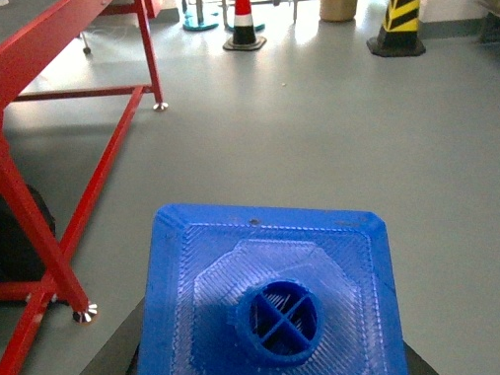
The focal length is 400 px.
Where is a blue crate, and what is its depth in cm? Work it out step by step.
Position in the image: (271, 335)
Edge pixels: (144, 320), (398, 320)
Size in the image = 398 - 144 = 254 px
Actual size: about 4.3 cm
Depth = focal length * actual size / size in the image = 400 * 4.3 / 254 = 6.8 cm
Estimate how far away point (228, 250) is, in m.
0.07
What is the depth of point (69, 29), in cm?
119.3
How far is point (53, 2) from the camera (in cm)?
117.4
